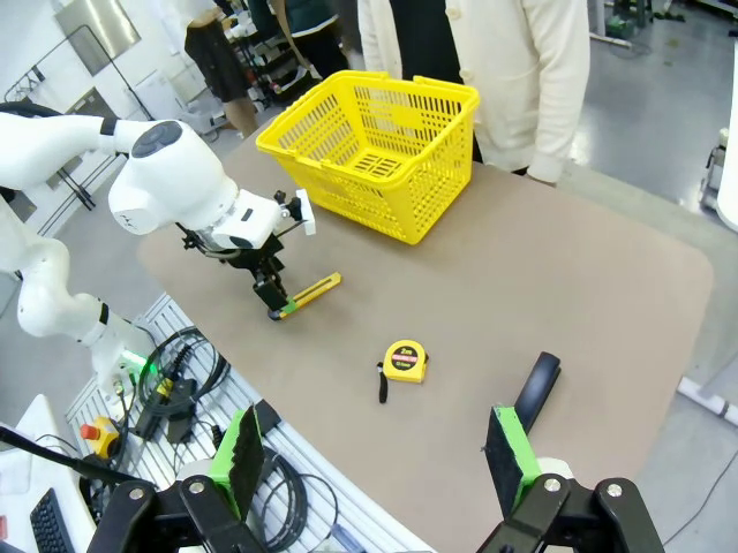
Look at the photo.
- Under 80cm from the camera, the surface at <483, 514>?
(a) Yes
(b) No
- a
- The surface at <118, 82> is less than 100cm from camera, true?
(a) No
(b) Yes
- a
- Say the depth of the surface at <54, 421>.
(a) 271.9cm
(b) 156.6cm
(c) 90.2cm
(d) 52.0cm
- c
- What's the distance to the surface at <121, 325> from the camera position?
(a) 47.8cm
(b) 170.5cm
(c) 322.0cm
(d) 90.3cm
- d
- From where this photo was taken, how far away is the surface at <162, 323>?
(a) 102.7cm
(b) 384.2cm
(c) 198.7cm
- a
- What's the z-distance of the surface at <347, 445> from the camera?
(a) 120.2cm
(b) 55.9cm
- b
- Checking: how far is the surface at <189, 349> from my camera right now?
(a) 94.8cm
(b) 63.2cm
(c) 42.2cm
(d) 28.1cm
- a
